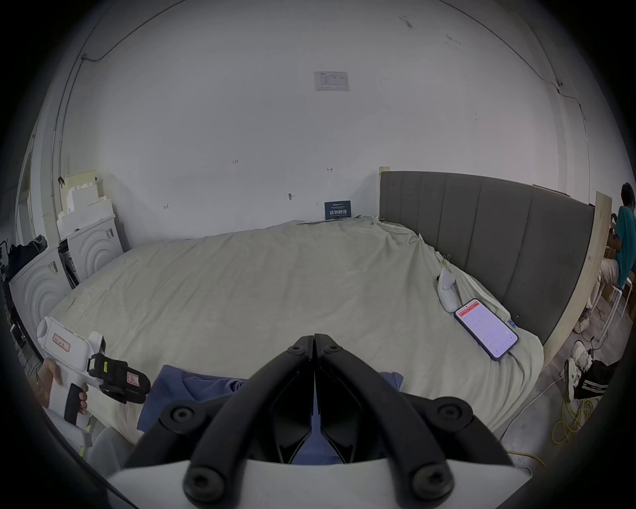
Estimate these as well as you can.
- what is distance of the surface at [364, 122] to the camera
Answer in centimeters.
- 101.3 centimeters
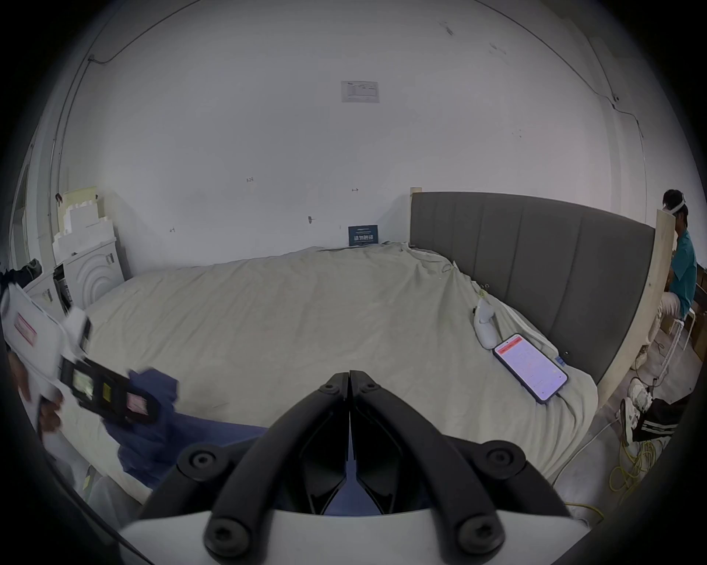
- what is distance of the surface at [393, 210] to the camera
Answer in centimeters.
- 120.0 centimeters
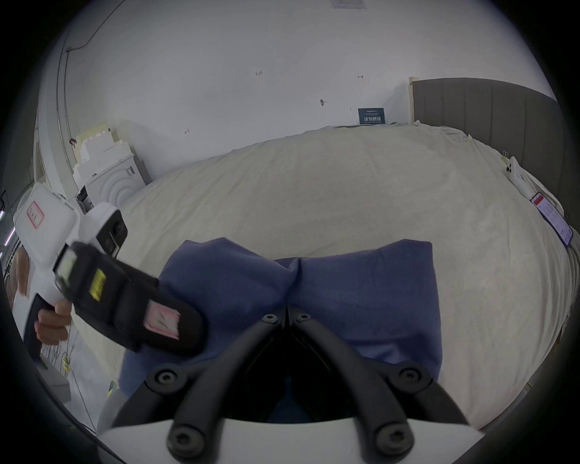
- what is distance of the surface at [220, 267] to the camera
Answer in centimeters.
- 13.4 centimeters
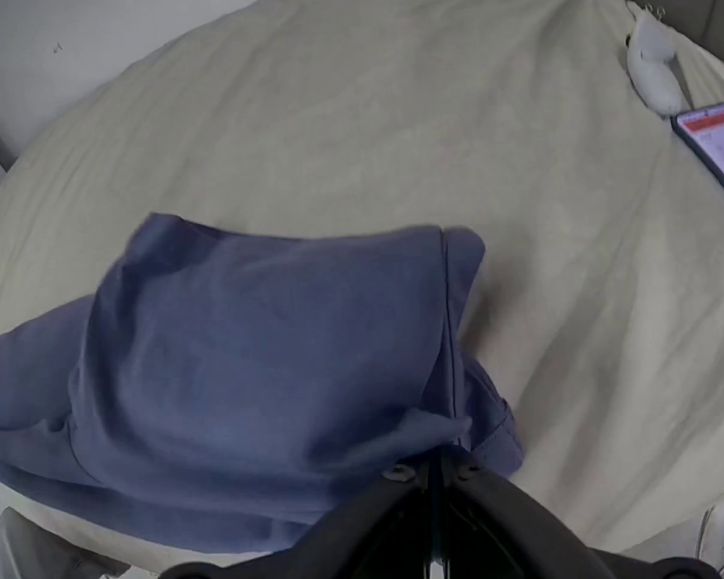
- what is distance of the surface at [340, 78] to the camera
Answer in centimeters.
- 27.6 centimeters
